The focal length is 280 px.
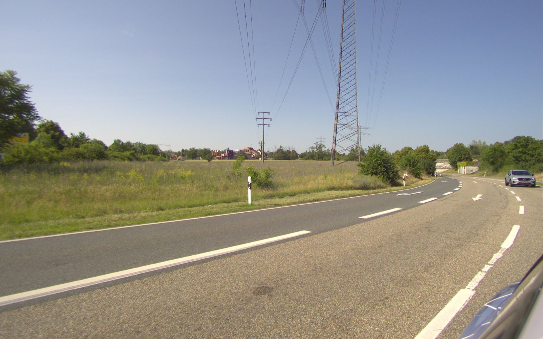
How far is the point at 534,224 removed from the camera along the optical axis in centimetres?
758

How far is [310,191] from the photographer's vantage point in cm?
1609

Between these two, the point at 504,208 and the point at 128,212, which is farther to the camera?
the point at 504,208

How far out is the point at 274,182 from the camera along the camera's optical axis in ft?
61.7

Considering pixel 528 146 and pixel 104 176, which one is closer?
pixel 104 176

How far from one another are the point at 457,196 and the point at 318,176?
10741 millimetres

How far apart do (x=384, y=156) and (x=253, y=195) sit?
19894mm

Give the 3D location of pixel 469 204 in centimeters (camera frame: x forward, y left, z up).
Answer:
(1180, -850, -156)

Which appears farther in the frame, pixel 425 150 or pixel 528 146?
pixel 425 150

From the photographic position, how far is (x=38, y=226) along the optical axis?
23.0 ft

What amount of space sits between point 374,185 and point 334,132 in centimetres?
4173

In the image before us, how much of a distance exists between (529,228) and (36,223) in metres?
12.6

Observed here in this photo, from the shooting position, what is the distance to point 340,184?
19.6 metres

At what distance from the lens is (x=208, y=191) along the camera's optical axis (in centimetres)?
1424

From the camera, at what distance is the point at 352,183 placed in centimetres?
2084

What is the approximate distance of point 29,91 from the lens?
27.0 m

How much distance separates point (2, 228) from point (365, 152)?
2894 cm

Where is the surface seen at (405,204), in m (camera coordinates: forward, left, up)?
(11.67, -5.73, -1.54)

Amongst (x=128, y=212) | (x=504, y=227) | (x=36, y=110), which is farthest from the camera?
(x=36, y=110)

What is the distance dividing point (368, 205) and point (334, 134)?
178 ft

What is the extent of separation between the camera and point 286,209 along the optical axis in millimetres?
10049

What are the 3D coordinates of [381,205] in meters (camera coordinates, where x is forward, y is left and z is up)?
(11.42, -4.63, -1.53)

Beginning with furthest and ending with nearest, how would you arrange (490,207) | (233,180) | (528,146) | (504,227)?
(528,146) > (233,180) > (490,207) > (504,227)
